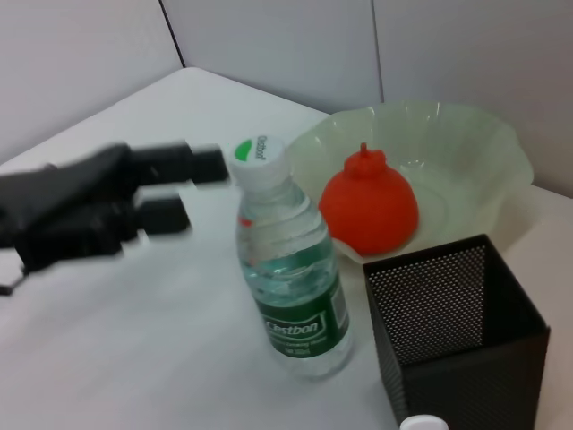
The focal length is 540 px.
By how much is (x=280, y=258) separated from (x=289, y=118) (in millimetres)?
387

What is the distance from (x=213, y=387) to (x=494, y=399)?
0.200 m

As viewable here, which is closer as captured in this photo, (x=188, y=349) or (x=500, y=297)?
(x=500, y=297)

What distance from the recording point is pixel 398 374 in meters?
0.263

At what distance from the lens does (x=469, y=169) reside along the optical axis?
489mm

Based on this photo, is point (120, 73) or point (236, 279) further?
point (120, 73)

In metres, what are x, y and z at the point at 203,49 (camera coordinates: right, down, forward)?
(-0.133, -0.249, 0.814)

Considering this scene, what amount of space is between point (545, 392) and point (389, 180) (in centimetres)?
18.9

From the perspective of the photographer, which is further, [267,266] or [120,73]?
[120,73]

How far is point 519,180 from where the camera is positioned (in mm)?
419

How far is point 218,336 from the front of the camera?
0.429 metres

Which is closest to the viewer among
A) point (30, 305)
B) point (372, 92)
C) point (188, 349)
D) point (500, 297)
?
point (500, 297)

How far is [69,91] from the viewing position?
30.52 inches

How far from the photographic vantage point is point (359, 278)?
44.5cm

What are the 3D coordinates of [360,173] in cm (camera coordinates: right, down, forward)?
(5.5, -3.5, 43.6)

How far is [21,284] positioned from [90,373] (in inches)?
6.24

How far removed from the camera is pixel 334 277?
0.338 meters

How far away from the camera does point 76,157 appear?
709 millimetres

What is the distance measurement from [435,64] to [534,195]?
15.1 cm

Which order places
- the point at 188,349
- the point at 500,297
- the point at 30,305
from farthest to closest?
the point at 30,305
the point at 188,349
the point at 500,297

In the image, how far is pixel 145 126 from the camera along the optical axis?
2.419 ft

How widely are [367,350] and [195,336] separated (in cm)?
13.8

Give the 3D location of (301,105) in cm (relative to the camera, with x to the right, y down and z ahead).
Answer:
(1.1, -14.1, 69.0)
